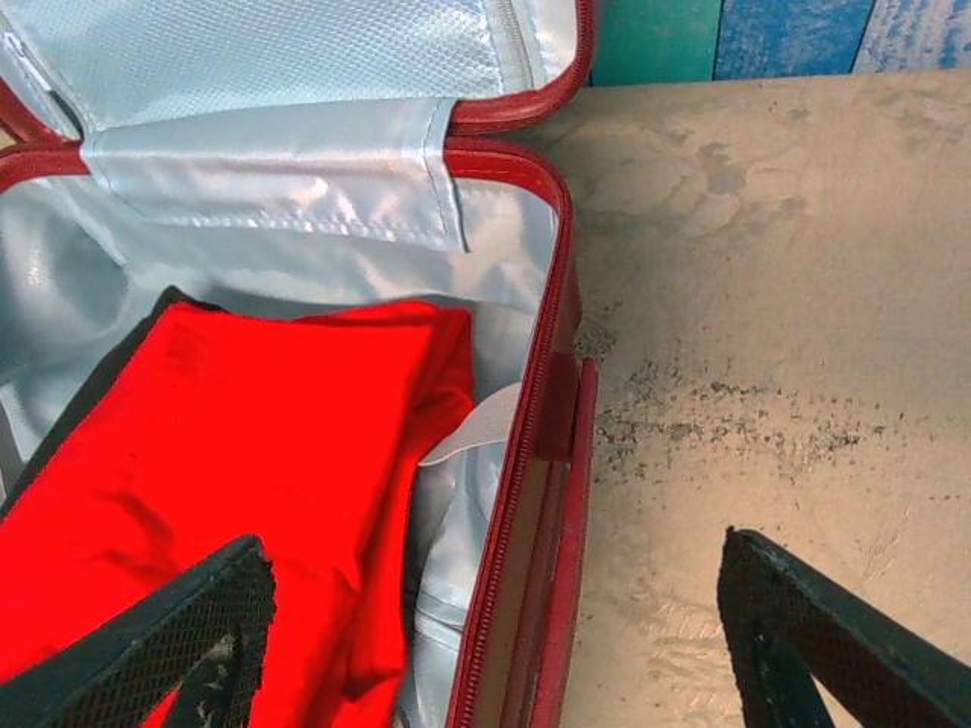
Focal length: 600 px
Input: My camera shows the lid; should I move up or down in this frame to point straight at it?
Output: up
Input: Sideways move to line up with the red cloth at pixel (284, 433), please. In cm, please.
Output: left 10.8 cm
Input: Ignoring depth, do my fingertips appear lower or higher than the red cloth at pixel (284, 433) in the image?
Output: lower
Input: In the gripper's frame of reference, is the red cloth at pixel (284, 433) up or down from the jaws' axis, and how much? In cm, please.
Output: down 10.2 cm
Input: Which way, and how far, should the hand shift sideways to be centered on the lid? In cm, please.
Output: left 26.1 cm
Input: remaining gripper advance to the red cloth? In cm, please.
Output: 18.3 cm
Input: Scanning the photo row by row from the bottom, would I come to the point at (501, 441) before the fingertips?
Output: no
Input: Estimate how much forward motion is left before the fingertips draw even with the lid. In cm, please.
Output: 34.6 cm
